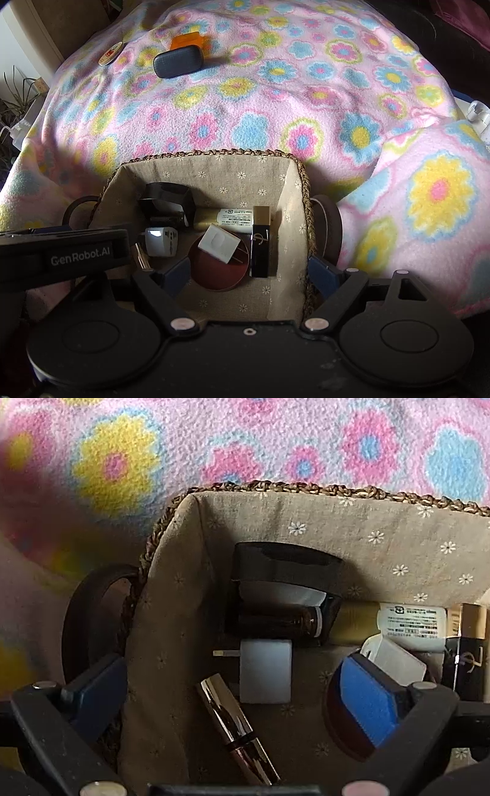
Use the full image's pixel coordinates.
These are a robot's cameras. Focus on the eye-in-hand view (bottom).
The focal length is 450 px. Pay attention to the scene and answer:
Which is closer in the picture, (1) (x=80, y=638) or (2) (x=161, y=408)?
(1) (x=80, y=638)

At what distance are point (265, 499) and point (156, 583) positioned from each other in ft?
0.240

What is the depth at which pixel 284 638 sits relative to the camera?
26.4cm

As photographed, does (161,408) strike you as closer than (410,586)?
Yes

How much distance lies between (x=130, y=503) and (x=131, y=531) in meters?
0.017

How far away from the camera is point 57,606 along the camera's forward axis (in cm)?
18.1

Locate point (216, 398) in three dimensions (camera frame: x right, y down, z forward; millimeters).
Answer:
(-17, -117, 245)

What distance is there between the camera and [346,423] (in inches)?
9.82

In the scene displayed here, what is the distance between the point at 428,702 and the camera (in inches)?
3.69

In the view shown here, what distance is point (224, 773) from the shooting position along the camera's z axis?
243 mm

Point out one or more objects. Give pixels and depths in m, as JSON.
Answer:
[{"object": "black case", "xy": [280, 580], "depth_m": 0.251}, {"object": "black-and-gold box", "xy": [464, 653], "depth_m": 0.259}, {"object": "silver tube", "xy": [235, 728], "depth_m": 0.239}]

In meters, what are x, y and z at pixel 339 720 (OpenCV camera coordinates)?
(0.056, 0.074, 0.256)

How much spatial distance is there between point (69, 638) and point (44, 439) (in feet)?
0.487

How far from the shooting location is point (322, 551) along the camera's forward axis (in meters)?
0.253

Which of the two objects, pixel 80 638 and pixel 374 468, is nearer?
pixel 80 638

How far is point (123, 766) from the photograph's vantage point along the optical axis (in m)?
0.165

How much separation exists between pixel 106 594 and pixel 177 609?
0.165 feet

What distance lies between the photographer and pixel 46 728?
0.263 ft
